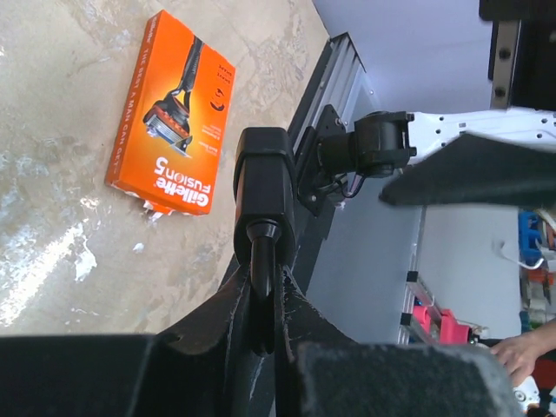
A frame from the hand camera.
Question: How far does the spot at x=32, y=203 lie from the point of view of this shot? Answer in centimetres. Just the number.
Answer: 24.5

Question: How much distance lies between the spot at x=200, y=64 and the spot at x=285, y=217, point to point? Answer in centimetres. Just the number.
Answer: 28.5

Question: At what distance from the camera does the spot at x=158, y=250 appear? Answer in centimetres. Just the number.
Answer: 32.3

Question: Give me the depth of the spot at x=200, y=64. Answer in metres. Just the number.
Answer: 0.348

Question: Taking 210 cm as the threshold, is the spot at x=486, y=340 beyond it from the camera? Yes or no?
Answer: no

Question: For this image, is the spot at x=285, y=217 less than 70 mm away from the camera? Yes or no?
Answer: no

